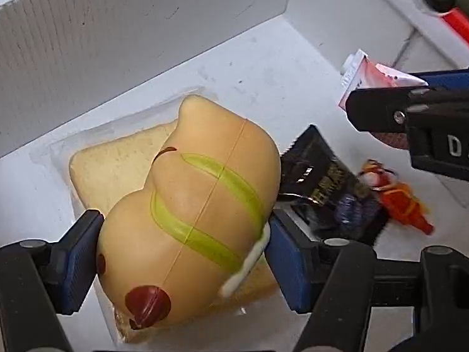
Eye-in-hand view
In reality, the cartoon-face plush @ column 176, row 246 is forty millimetres wide.
